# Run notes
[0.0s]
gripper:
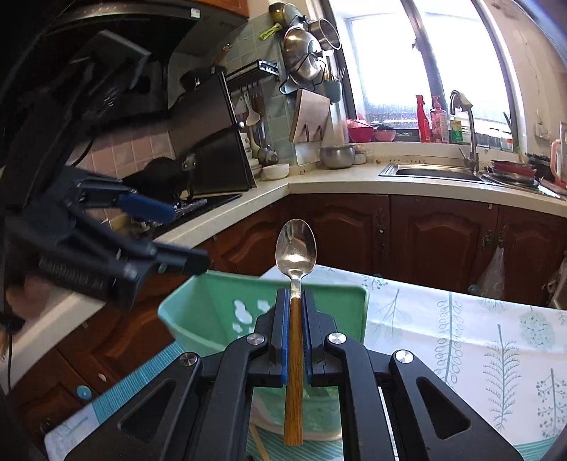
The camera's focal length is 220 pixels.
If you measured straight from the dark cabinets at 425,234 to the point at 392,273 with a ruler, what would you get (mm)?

178 mm

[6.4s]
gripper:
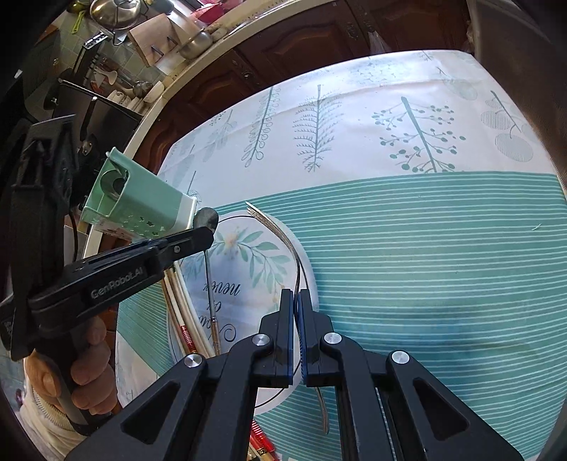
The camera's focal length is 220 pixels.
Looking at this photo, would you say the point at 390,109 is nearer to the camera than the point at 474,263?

no

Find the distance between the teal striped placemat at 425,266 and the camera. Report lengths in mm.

122 mm

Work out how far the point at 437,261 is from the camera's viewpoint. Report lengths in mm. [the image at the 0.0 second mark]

563 mm

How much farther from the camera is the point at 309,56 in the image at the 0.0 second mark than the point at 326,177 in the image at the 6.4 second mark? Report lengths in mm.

495 mm

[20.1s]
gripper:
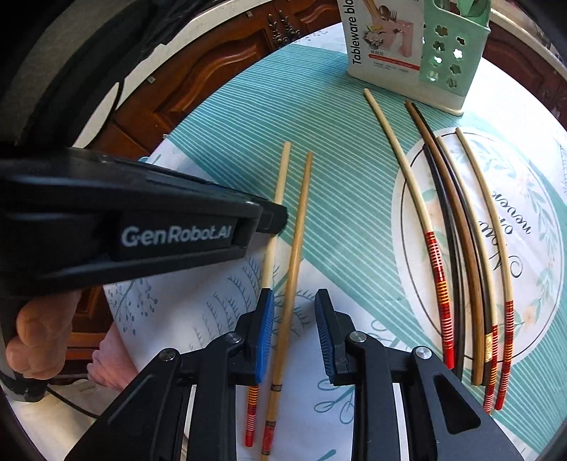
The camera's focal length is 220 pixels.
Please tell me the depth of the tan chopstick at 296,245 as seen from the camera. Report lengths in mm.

142 mm

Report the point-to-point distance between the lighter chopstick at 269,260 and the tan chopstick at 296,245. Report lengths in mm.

20 mm

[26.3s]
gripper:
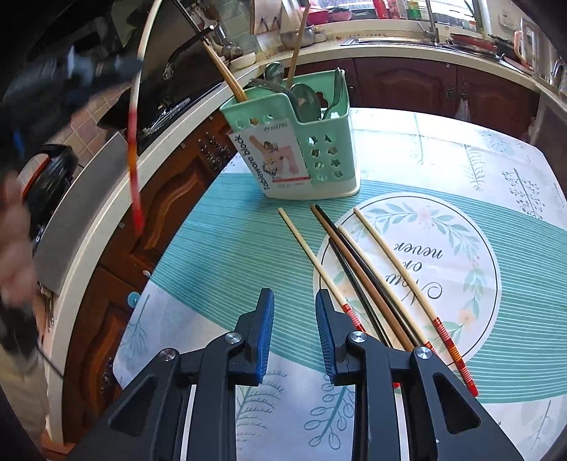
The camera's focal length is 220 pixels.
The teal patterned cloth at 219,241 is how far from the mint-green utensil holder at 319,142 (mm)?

153 mm

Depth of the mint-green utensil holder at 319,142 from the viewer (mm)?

181 mm

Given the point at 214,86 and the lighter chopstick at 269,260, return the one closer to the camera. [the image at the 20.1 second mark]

the lighter chopstick at 269,260

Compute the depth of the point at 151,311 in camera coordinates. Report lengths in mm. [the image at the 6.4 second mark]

252 mm

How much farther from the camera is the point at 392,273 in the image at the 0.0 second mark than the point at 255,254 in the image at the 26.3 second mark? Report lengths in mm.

447 mm

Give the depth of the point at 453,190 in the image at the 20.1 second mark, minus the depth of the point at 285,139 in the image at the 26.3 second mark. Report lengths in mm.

-62 mm

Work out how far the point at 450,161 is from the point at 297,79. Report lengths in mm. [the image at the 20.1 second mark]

185 mm

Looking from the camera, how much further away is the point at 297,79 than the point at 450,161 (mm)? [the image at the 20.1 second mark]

69 mm

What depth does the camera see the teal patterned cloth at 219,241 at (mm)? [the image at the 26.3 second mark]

243 mm

